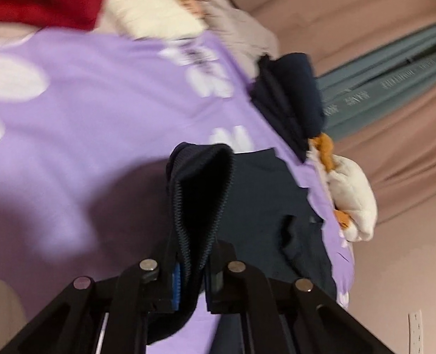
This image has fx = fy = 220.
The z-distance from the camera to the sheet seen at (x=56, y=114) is 171 mm.
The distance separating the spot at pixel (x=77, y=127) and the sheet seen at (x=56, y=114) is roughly 28 mm.
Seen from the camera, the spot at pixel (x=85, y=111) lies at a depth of 203 mm.
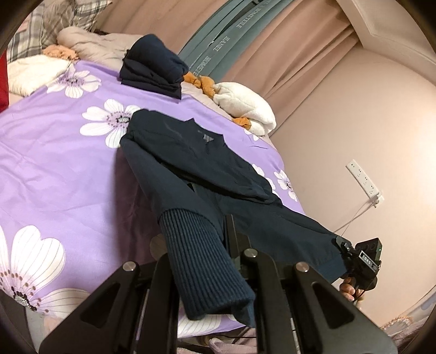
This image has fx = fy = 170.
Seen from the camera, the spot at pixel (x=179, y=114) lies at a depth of 653 mm.
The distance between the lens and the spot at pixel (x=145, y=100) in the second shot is 550 mm.
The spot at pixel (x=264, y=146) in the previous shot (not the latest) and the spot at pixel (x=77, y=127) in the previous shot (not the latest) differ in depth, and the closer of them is the spot at pixel (x=77, y=127) in the previous shot (not the latest).
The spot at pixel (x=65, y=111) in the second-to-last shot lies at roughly 181 mm from the camera.
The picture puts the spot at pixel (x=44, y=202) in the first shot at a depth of 141 mm.
